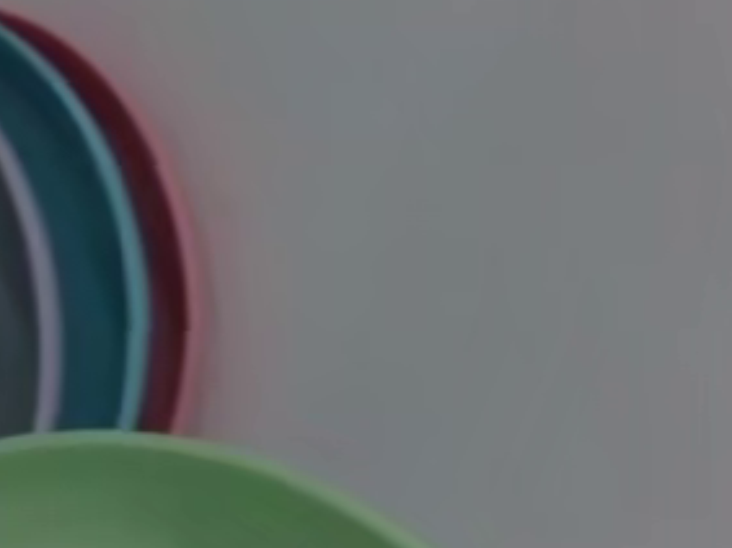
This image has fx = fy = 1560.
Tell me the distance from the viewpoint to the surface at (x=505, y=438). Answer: 0.432 m
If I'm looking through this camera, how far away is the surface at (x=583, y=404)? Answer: 0.424 m
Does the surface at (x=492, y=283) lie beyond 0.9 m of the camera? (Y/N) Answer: N
